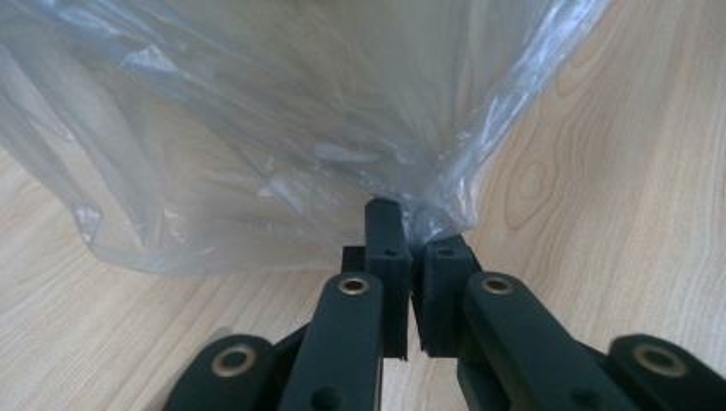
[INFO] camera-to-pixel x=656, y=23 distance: 24cm
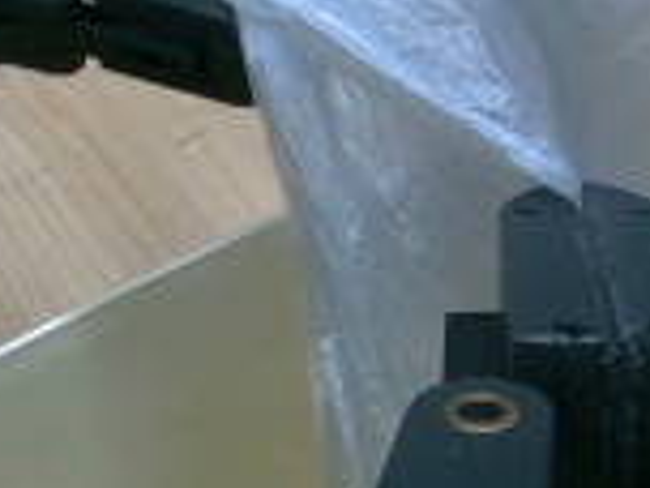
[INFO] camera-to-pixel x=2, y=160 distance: 47cm
